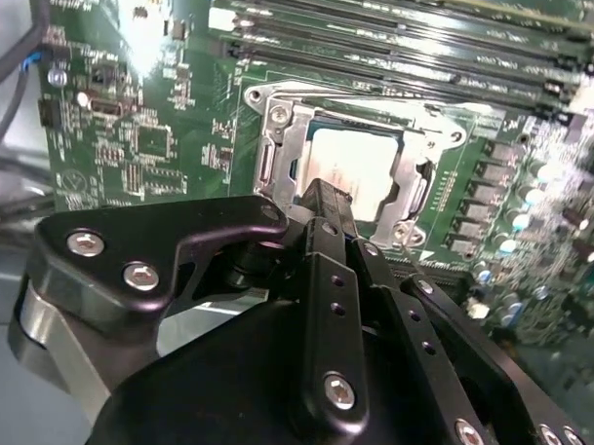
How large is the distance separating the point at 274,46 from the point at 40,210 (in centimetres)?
16.1

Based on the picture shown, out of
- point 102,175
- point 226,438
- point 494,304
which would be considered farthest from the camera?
point 494,304

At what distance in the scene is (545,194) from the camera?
0.194 metres

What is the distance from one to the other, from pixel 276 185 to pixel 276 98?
4.1cm

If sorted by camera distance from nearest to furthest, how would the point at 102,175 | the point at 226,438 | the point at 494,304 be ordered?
1. the point at 226,438
2. the point at 102,175
3. the point at 494,304

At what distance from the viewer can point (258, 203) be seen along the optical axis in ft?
0.377

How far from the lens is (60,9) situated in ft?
0.523

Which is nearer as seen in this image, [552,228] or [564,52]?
[564,52]

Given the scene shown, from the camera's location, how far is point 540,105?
0.169m

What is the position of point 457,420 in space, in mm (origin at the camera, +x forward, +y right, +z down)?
(68, 29, 35)

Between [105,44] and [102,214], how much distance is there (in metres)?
0.121

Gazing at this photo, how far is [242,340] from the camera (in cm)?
7.5

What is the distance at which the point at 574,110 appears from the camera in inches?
6.23

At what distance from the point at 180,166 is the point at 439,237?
5.49 inches

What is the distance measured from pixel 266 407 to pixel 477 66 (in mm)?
163

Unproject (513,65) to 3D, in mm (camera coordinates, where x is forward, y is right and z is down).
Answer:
(163, 93, -67)

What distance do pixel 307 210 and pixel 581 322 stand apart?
0.182 meters

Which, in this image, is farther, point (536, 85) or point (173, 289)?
point (536, 85)

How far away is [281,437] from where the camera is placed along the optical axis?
0.197 feet

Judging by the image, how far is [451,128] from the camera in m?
0.178

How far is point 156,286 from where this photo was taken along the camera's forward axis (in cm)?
7.1

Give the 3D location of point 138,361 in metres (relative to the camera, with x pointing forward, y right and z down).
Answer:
(0.069, -0.028, 0.025)

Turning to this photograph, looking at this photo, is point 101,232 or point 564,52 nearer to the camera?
point 101,232
